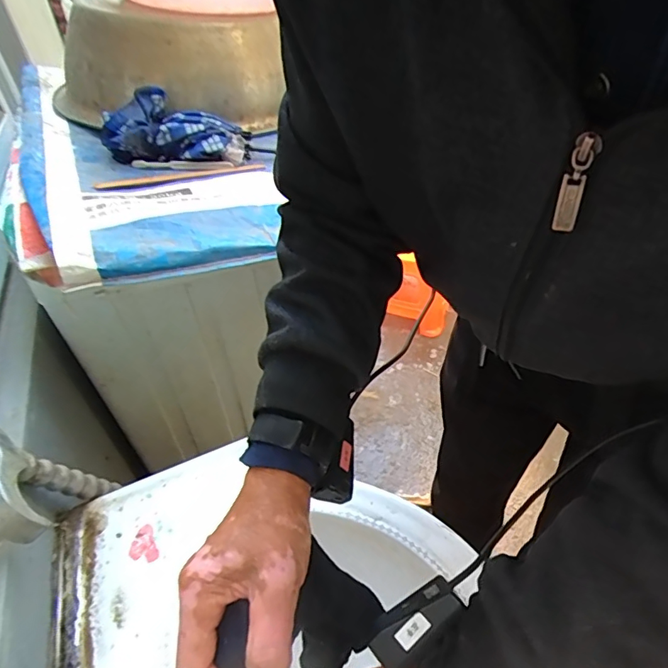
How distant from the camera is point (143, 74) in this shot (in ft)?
2.989

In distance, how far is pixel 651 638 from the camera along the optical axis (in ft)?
0.841

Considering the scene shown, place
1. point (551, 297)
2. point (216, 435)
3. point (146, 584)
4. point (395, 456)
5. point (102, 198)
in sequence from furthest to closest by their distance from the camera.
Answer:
1. point (395, 456)
2. point (216, 435)
3. point (102, 198)
4. point (146, 584)
5. point (551, 297)

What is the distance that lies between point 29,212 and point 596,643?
2.597ft

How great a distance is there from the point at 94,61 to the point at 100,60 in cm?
1.2

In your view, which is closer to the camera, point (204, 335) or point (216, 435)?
point (204, 335)

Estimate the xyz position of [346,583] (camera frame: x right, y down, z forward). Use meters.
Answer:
(0.010, 0.194, 0.373)

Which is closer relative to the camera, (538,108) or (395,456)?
(538,108)

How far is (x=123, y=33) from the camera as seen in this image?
892mm

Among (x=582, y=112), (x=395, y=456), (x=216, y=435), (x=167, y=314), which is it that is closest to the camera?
(x=582, y=112)

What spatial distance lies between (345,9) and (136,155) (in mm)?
703

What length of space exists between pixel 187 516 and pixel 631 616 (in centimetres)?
48.5

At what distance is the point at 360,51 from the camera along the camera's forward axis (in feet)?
0.826

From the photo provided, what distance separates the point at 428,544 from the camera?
521mm

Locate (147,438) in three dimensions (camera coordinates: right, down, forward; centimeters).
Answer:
(-37.1, 20.8, 95.2)

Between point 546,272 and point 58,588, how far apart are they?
60.3cm

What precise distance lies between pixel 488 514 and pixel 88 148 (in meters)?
0.987

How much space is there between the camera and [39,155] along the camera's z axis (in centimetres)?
81.8

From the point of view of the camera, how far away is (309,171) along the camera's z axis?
367mm

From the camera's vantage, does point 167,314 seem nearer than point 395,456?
Yes

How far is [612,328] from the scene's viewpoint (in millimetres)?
241

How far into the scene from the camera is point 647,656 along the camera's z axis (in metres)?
0.257

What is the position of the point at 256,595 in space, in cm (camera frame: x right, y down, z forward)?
(-4.8, 16.4, 30.0)
